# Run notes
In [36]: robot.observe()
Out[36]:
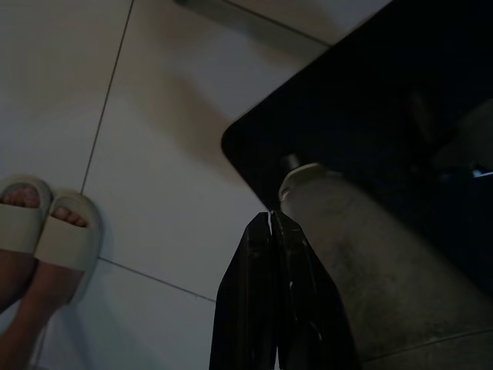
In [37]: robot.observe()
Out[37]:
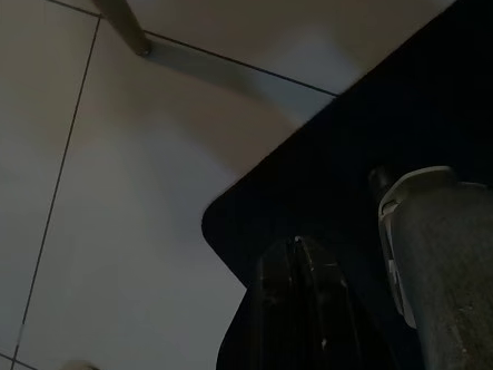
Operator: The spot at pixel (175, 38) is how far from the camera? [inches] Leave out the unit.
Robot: 22.9
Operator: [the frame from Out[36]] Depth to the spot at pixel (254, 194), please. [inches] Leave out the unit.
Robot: 23.0
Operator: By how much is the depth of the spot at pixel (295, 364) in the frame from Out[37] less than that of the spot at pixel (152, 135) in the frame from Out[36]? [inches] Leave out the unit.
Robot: 19.0
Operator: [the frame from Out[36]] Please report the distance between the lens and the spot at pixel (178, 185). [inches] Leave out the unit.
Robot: 22.4
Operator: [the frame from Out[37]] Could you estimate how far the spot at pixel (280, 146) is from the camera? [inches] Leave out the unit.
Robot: 23.0
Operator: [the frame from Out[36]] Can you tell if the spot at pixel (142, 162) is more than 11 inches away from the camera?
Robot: yes
